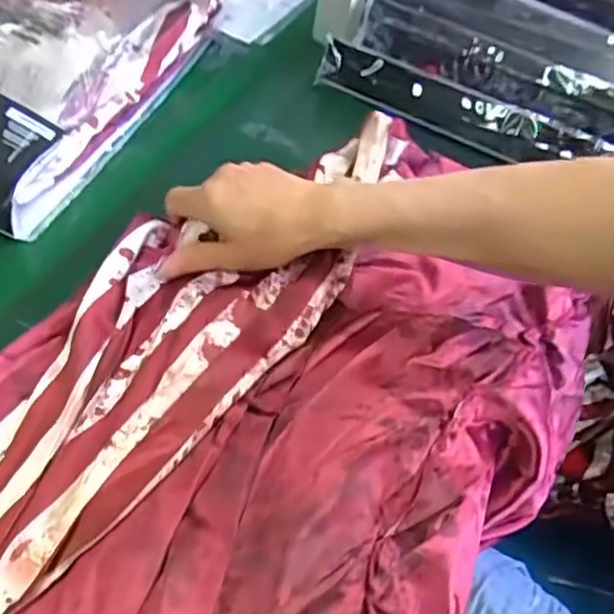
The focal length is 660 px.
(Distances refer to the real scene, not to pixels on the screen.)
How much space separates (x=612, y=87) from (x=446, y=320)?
301 millimetres

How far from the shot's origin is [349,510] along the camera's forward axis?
38.6 cm

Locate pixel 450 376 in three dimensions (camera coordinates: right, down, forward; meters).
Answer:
(0.101, 0.051, 0.483)

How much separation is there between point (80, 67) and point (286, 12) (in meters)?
0.298

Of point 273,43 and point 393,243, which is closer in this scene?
point 393,243

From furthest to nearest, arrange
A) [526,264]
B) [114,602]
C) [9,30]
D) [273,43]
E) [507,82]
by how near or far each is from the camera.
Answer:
[273,43]
[507,82]
[9,30]
[526,264]
[114,602]

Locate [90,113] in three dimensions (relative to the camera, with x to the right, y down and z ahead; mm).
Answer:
(-202, -178, 618)

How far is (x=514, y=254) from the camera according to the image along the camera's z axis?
18.15 inches

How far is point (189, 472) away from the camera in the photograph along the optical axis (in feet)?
1.314

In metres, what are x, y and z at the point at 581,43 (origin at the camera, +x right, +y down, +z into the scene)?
(0.251, -0.240, 0.680)

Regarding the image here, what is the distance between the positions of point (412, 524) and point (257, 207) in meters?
0.243

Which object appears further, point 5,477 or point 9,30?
point 9,30

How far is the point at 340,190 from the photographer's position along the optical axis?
0.489 metres

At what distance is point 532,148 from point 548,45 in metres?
0.093

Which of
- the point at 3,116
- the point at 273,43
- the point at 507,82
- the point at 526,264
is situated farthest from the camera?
the point at 273,43

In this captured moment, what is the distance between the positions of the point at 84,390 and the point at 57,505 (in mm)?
78

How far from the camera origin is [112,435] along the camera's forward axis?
15.76 inches

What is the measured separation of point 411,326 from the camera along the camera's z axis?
49.4 cm

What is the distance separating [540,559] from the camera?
4.059ft

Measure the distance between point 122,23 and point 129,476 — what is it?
51.1 centimetres

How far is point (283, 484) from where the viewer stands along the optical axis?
40.3cm

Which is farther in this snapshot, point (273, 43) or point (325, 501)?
point (273, 43)

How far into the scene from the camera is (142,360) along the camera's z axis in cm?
45.7
